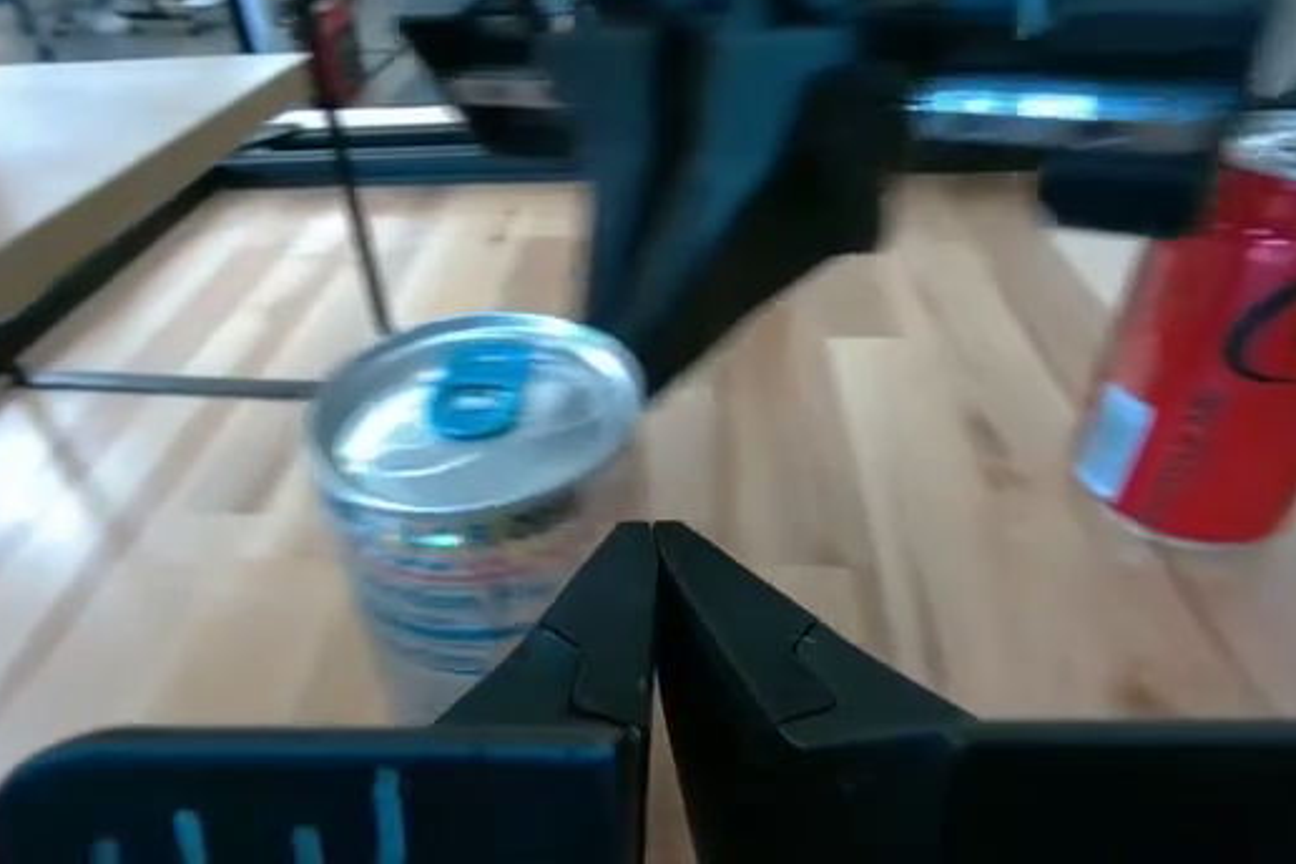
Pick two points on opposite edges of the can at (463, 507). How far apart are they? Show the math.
Actual size ≈ 5.3 cm
Edge pixels: (342, 551), (628, 449)
Size in pixels = √((628 − 342)² + (551 − 449)²) = 304 px
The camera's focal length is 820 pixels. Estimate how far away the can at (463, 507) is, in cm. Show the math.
Depth = focal length × actual size ÷ size in pixels = 820 × 5.3 ÷ 304 = 14.3 cm
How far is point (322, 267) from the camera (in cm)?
48.0
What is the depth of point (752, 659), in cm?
6.7
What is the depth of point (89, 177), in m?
0.192
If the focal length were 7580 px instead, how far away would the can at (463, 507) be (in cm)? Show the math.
Depth = focal length × actual size ÷ size in pixels = 7580 × 5.3 ÷ 304 = 132.2 cm
